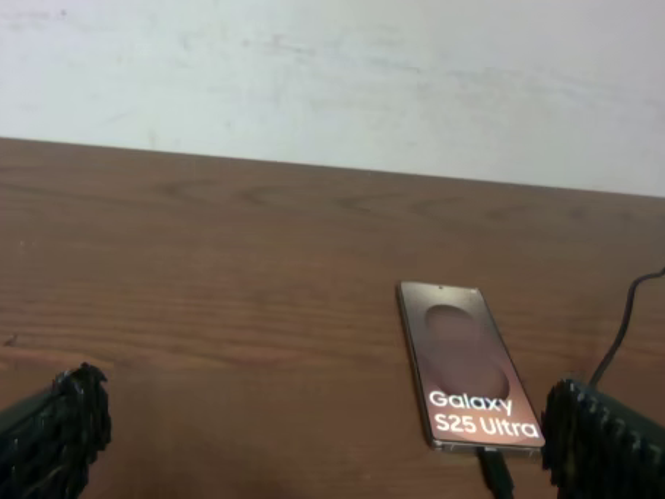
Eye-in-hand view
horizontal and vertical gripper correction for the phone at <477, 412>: 9.8 cm to the right and 16.3 cm down.
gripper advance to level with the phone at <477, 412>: 15.3 cm.
